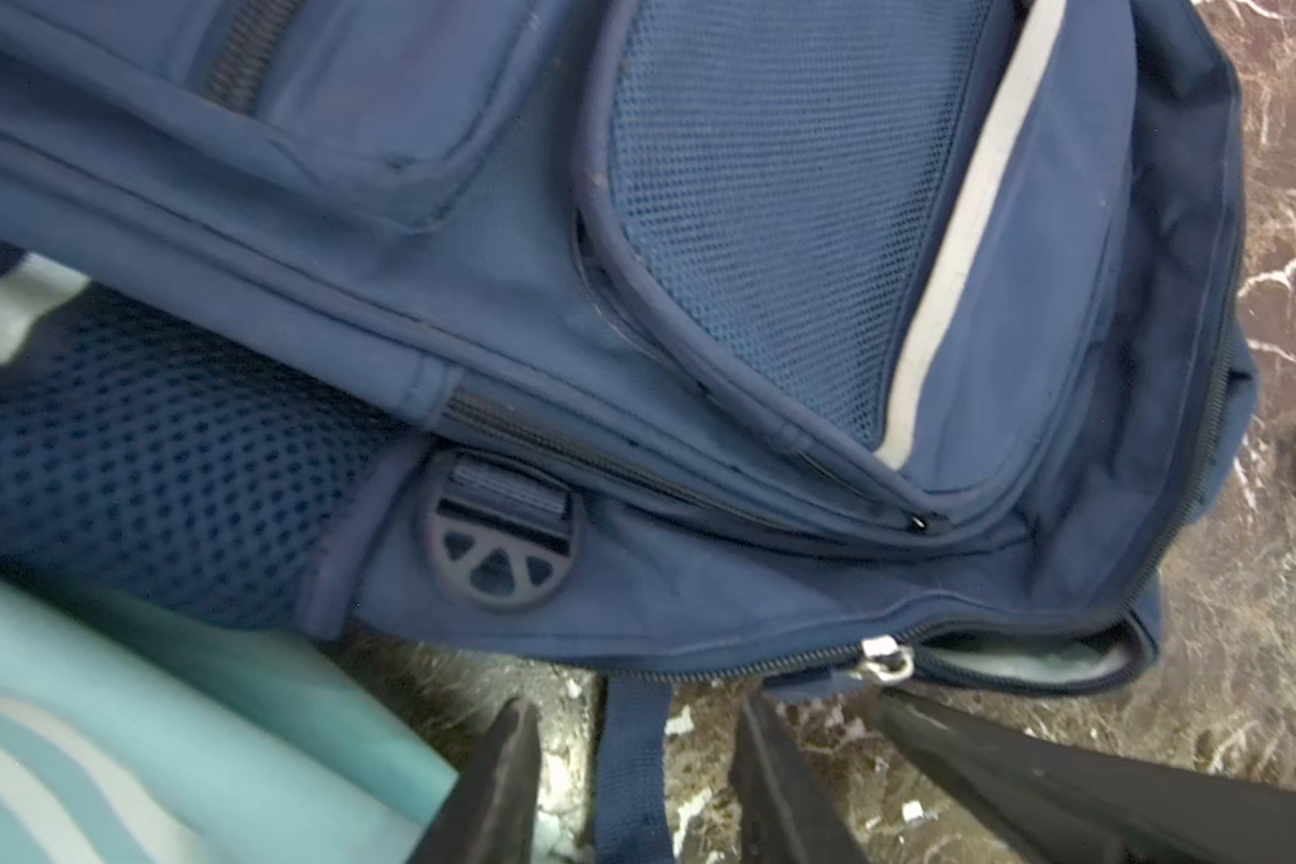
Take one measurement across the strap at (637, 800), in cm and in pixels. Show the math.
True span ≈ 2.1 cm
Endpoints: (596, 802), (665, 800)
Apparent span = √((665 - 596)² + (802 - 800)²) = 69 px
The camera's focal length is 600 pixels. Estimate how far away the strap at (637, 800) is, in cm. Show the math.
Depth = focal length × true span / apparent span = 600 × 2.1 / 69 = 18.3 cm
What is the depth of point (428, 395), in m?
0.108
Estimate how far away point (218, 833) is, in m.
0.104
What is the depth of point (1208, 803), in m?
0.105
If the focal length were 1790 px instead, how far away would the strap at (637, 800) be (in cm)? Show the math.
Depth = focal length × true span / apparent span = 1790 × 2.1 / 69 = 54.5 cm
